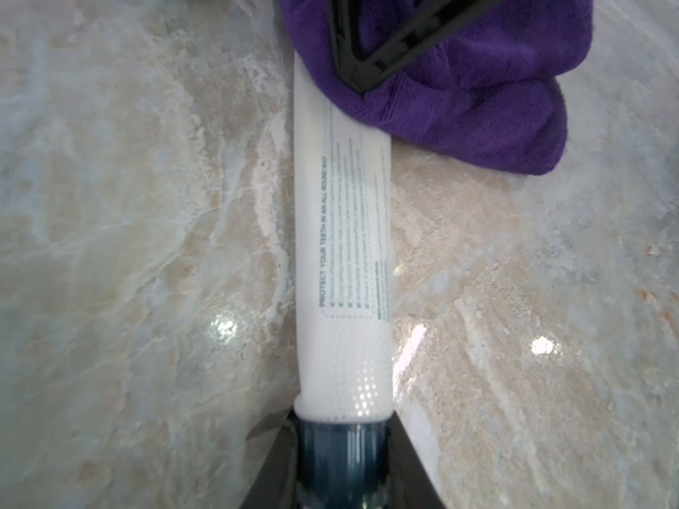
Seen from the camera, the point at <122, 443> lies at a depth of 9 cm.
The camera sees the cloth at <470, 102> at a depth of 13 cm.
Seen from the camera, the point at <347, 135> lies at a depth of 12 cm.
From the lens, the point at <495, 244> is about 14 cm away.
In this image, the depth of the point at <319, 20> is roughly 11 cm.
The z-distance from the camera to the point at <482, 368> is 12 cm.
The z-distance from the camera to the point at <271, 459> is 7 cm.
The Euclidean distance from the point at <495, 244> to the cloth at <470, 102> measures 6 cm.
